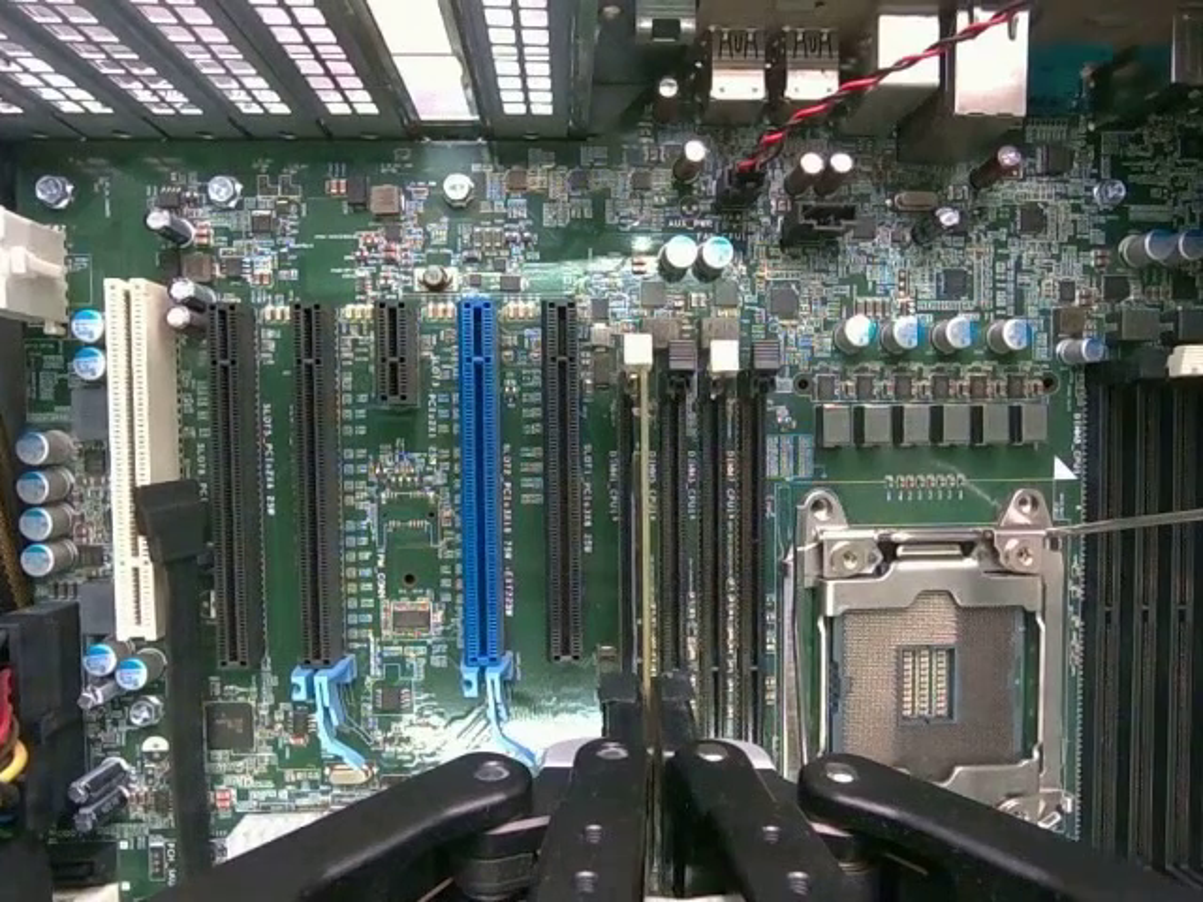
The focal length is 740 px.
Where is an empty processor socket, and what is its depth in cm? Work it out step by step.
Position in the image: (929, 658)
Edge pixels: (820, 646), (1064, 646)
Size in the image = 1064 - 820 = 244 px
True size: about 6.7 cm
Distance = focal length * true size / size in the image = 740 * 6.7 / 244 = 20.3 cm
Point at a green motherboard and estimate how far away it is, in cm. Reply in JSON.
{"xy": [412, 489], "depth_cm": 19.0}
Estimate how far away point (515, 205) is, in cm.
18.8
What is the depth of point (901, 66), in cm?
14.6
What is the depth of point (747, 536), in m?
0.191
